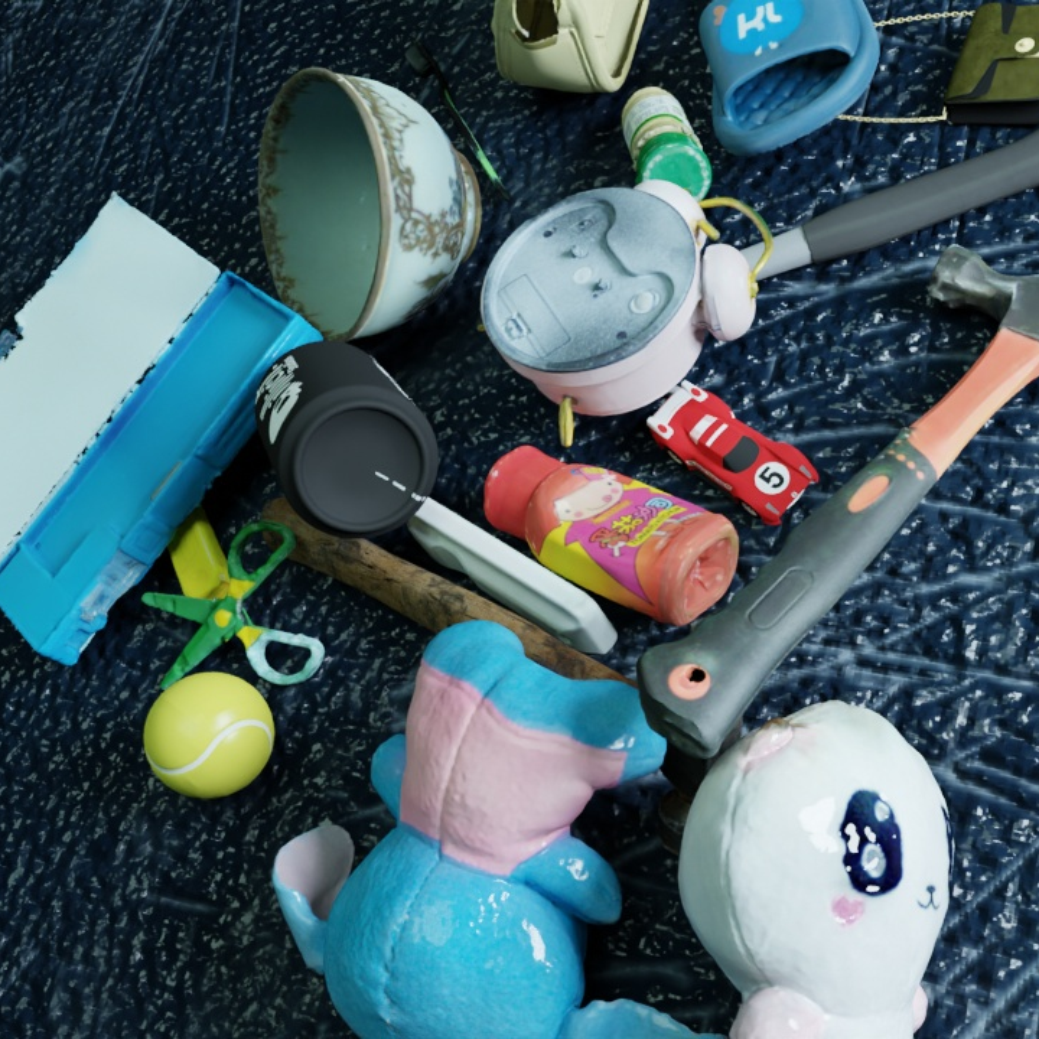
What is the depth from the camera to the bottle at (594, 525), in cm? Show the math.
Opposite edges: (484, 482), (730, 584)
Physical span across the line of sight ≈ 13.6 cm
Apparent span = √((730 − 484)² + (584 − 482)²) = 266 px
Focal length ≈ 1320 px
Depth = focal length × physical span / apparent span = 1320 × 13.6 / 266 = 67.5 cm
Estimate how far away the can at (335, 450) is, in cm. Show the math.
Opposite edges: (345, 342), (345, 536)
Physical span across the line of sight ≈ 10.5 cm
Apparent span = 536 − 342 = 194 px
Depth = focal length × physical span / apparent span = 1320 × 10.5 / 194 = 71.4 cm
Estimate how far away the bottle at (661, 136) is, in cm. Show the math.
Opposite edges: (646, 87), (698, 200)
Physical span across the line of sight ≈ 7.3 cm
Apparent span = √((698 − 646)² + (200 − 87)²) = 124 px
Depth = focal length × physical span / apparent span = 1320 × 7.3 / 124 = 77.7 cm
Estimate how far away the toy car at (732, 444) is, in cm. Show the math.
Opposite edges: (665, 398), (800, 498)
Physical span across the line of sight ≈ 8.7 cm
Apparent span = √((800 − 665)² + (498 − 398)²) = 168 px
Depth = focal length × physical span / apparent span = 1320 × 8.7 / 168 = 68.4 cm
